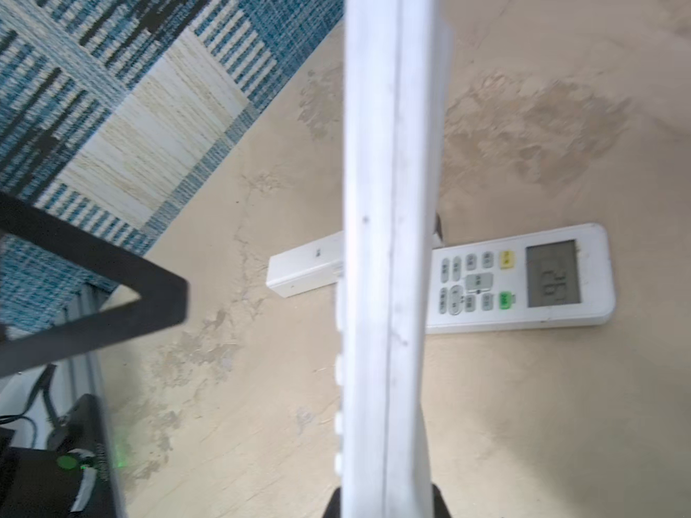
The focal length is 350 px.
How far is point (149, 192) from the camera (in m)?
0.529
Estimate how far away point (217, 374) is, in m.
0.322
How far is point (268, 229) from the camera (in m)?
0.371
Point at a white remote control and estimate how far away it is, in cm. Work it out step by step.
Position in the image: (538, 279)
Edges: (516, 236), (521, 329)
Apparent span = sqrt((521 - 516)^2 + (329 - 236)^2) = 93 px
Actual span: about 5.6 cm
Depth = focal length * actual span / apparent span = 350 * 5.6 / 93 = 21.1 cm
